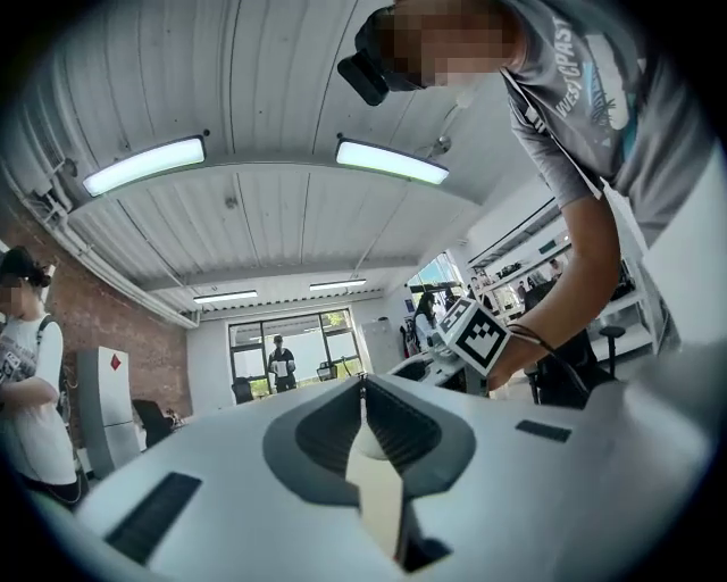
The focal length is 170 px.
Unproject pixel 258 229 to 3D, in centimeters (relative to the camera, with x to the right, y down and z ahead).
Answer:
(-145.4, -84.6, 206.9)

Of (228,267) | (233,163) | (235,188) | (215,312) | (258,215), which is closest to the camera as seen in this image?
(233,163)

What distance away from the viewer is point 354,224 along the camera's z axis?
114.76 inches

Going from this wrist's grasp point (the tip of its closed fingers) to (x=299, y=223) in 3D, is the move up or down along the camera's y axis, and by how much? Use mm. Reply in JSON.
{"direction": "up", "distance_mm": 1045}

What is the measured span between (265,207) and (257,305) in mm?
3329

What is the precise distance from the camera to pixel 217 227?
1.693m

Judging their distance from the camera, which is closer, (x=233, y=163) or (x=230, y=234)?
(x=233, y=163)

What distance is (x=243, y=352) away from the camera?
3.856 m

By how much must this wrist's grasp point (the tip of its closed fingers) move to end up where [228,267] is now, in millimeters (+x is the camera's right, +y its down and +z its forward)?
(-2303, -439, 2348)

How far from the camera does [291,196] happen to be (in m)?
1.851

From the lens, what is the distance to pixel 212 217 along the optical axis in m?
1.534

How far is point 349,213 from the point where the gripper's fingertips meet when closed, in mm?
2793

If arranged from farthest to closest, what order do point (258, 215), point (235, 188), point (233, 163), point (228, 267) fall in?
point (228, 267) → point (258, 215) → point (235, 188) → point (233, 163)

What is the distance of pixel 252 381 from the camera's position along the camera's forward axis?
362.3cm

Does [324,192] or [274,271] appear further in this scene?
[274,271]

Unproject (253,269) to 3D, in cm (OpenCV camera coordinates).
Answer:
(-193.8, -36.0, 270.3)

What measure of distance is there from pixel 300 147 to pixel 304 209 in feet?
2.984

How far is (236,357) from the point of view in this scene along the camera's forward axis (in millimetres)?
3740

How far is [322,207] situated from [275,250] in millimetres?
1113

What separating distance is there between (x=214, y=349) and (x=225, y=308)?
111.8cm

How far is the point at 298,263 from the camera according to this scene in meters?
3.286

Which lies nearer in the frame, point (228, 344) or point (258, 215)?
point (258, 215)

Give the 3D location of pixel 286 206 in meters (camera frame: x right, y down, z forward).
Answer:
(-0.991, -1.080, 1.962)

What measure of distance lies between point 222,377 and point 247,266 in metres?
3.064

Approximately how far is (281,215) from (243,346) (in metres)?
3.744

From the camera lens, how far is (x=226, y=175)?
121.4cm
